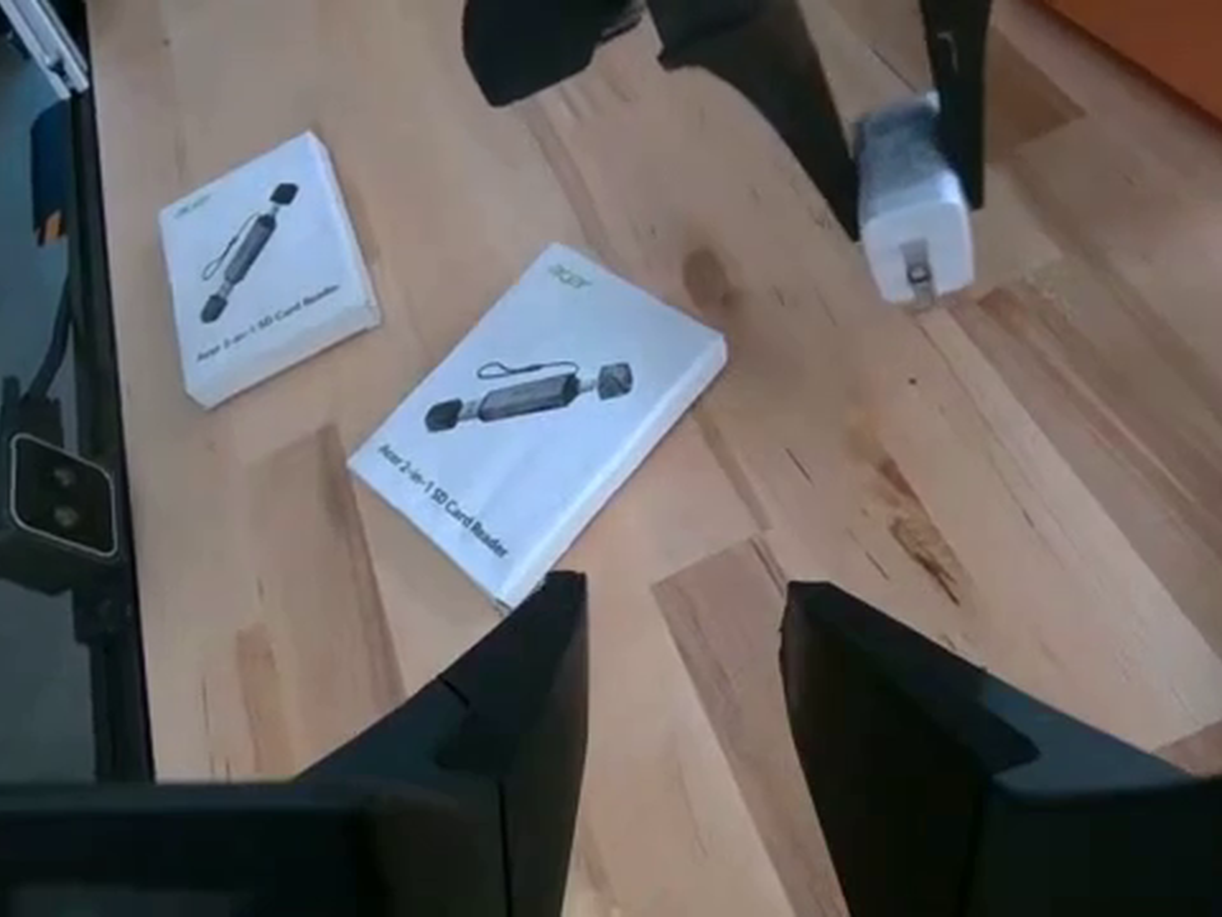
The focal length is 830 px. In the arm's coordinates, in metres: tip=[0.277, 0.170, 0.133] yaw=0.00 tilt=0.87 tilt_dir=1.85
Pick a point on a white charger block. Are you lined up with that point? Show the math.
White charger block: at (915, 205)
Where the gripper would land if it went straight down: (815, 748)
Gap right in the image ≈ 0.046 m
Gap up in the image ≈ 0.124 m
Image right, in the arm's axes = (cos(yaw), sin(yaw)) = (cos(0.00), sin(0.00)) = (1.000, 0.000)
Image up, in the arm's axes = (-sin(yaw), cos(yaw)) = (0.000, 1.000)
Move = gap right × image right + gap up × image up = 0.046 × (1.000, 0.000) + 0.124 × (0.000, 1.000) = (0.046, 0.124) m
New position = tip + move = (0.277, 0.170) + (0.046, 0.124) = (0.323, 0.294) m
Length of the move = √(0.046² + 0.124²) = 0.132 m
Lined up (within 0.02 m)? 0.132 ≥ 0.02, so no
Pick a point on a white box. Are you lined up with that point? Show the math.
White box: at (263, 258)
Where the gripper would land if it went straight down: (815, 748)
Gap right in the image ≈ -0.211 m
Gap up in the image ≈ 0.207 m
Image right, in the arm's axes = (cos(yaw), sin(yaw)) = (cos(0.00), sin(0.00)) = (1.000, 0.000)
Image up, in the arm's axes = (-sin(yaw), cos(yaw)) = (0.000, 1.000)
Move = gap right × image right + gap up × image up = -0.211 × (1.000, 0.000) + 0.207 × (0.000, 1.000) = (-0.211, 0.207) m
New position = tip + move = (0.277, 0.170) + (-0.211, 0.207) = (0.066, 0.377) m
Length of the move = √((-0.211)² + 0.207²) = 0.296 m
Lined up (within 0.02 m)? 0.296 ≥ 0.02, so no
